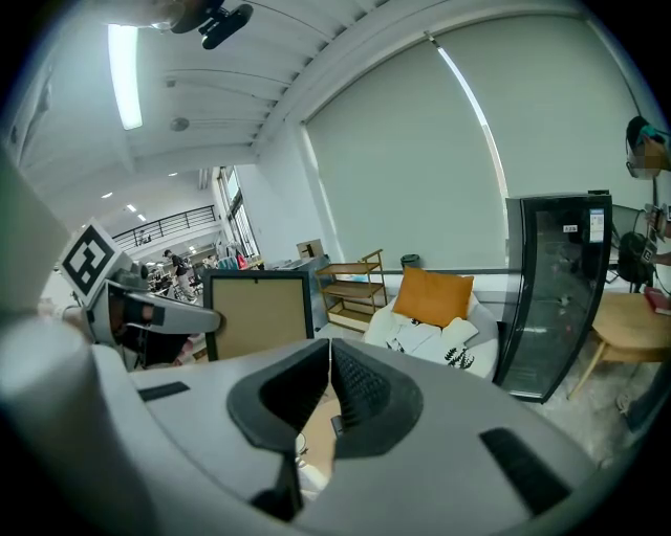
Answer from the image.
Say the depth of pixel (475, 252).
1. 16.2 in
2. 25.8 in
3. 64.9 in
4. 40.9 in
4. 40.9 in

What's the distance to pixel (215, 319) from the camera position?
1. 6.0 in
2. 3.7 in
1. 6.0 in

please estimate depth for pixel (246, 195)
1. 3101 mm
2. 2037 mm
1. 3101 mm

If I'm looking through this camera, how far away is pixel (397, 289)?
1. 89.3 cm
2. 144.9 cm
2. 144.9 cm

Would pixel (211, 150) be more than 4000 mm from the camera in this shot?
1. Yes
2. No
2. No

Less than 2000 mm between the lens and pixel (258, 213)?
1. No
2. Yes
1. No

